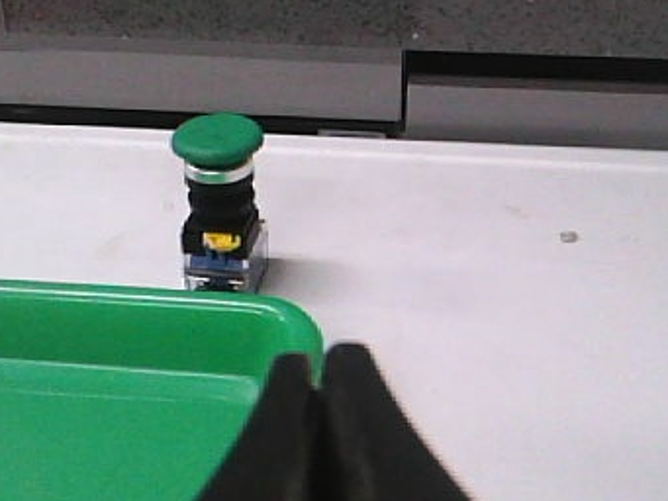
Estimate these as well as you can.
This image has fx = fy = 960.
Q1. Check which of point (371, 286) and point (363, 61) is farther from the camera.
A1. point (363, 61)

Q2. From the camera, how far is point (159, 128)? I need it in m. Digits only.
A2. 0.574

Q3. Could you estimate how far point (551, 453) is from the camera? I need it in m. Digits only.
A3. 0.354

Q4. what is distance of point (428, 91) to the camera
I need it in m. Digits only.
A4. 0.539

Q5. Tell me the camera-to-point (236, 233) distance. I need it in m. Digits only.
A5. 0.401

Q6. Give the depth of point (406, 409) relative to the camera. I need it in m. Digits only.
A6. 0.372

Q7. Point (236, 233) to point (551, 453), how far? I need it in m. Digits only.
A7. 0.149

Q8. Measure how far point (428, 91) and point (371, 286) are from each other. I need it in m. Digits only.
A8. 0.153

